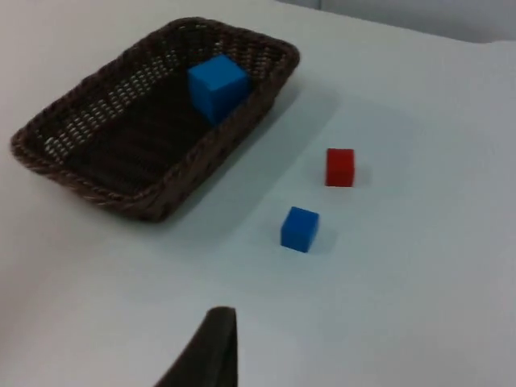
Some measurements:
To pick up the red block at 339,167, how wide is it across, in cm? Round it. Format: JSON
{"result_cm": 3}
Tell me: the blue cube or the basket, which is nearer the camera? Format: JSON
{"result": "basket"}
How far into the scene is the small blue block at 300,230, counting from the camera, in cm? Round it. Format: JSON
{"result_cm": 45}
